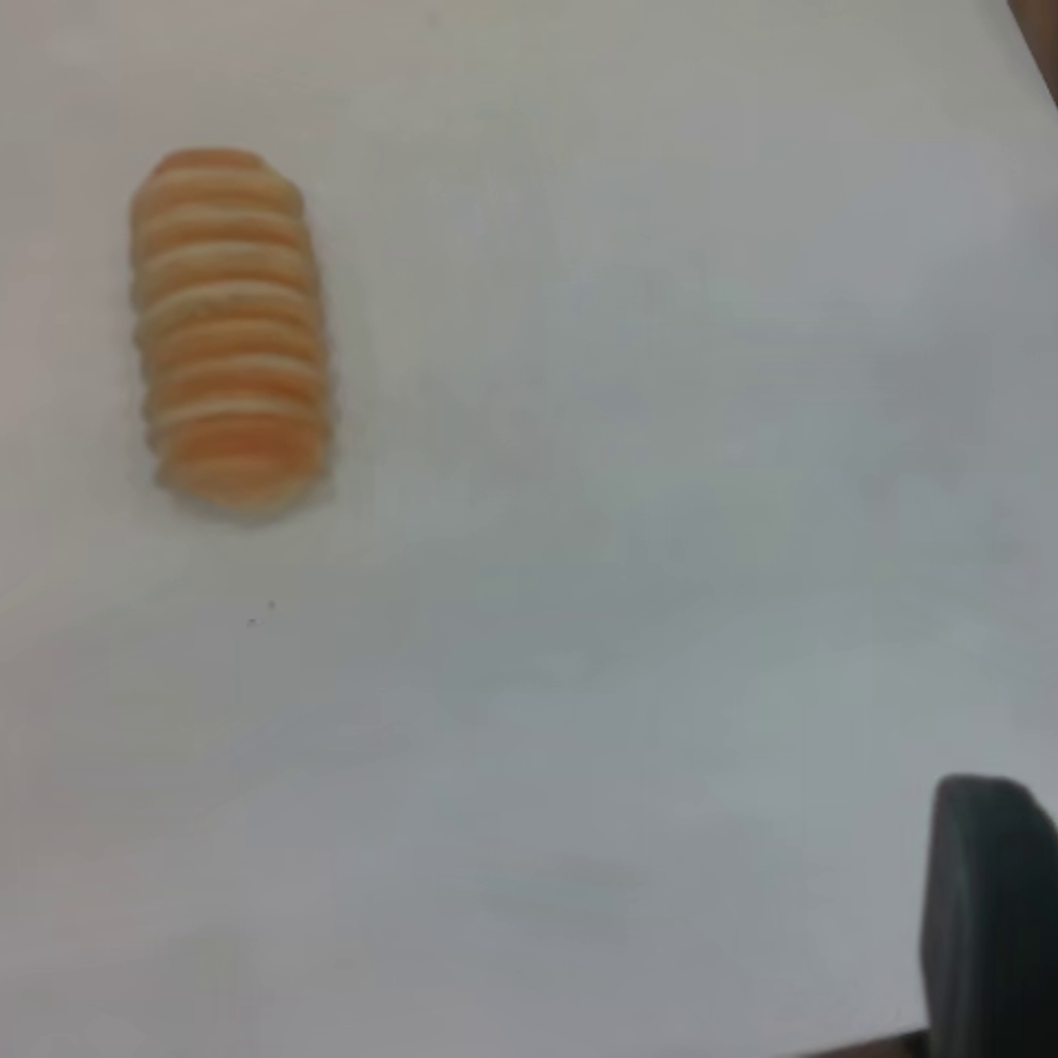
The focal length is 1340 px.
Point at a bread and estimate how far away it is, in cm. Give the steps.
Position in the image: (234, 327)
Endpoints: (135, 340), (323, 322)
Apparent size = √((323 − 135)² + (340 − 322)²) = 189 px
Physical size ≈ 6.4 cm
Distance from the camera = focal length × physical size ÷ apparent size = 1340 × 6.4 ÷ 189 = 45.4 cm
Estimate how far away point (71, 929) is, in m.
0.406
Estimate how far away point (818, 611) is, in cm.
45.5
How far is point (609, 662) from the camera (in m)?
0.445
